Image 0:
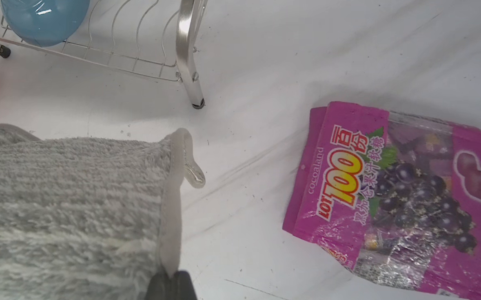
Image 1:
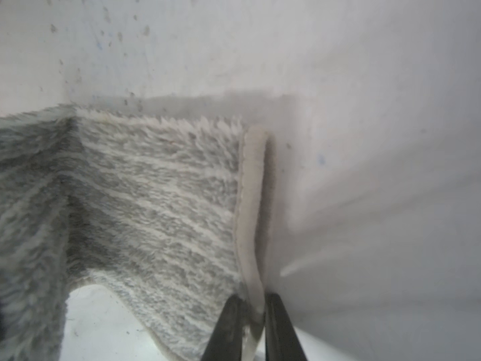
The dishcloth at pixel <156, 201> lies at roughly 0.10 m from the camera.
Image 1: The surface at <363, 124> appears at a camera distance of 0.06 m.
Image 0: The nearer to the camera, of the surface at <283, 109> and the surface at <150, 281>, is the surface at <150, 281>.
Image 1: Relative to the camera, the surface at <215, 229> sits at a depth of 0.09 m.
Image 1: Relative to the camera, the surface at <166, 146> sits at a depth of 0.09 m.
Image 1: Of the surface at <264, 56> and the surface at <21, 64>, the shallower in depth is the surface at <264, 56>.
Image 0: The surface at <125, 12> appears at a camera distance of 0.35 m.
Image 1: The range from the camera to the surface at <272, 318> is 0.08 m.
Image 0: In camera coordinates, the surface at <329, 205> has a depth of 0.28 m.
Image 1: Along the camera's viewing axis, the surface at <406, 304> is 0.07 m out.
